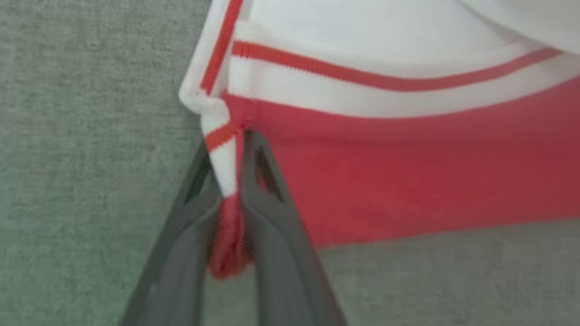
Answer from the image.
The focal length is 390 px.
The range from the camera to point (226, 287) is 4.3 inches.
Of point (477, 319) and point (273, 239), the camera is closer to point (273, 239).
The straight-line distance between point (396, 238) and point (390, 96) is 1.7 inches.
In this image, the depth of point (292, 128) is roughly 4.4 inches.
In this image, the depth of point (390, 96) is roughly 4.7 inches.
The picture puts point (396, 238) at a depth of 4.9 inches.
